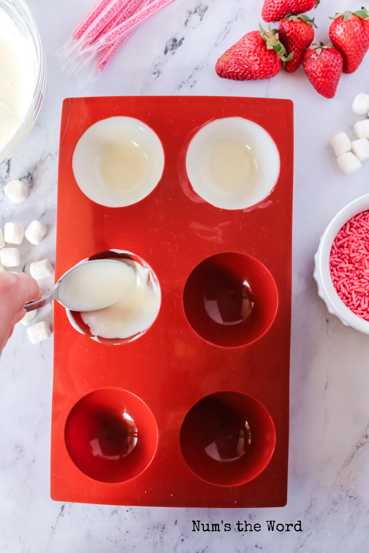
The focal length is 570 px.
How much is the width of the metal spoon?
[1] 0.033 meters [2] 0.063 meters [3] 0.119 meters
1
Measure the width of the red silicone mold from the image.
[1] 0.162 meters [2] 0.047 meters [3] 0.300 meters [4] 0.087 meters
1
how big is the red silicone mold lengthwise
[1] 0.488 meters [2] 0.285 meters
2
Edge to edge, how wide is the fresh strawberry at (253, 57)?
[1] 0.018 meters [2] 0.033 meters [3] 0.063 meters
2
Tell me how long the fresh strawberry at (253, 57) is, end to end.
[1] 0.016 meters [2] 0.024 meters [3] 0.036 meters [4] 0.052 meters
4
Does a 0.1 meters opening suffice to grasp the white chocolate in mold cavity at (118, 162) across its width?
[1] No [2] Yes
2
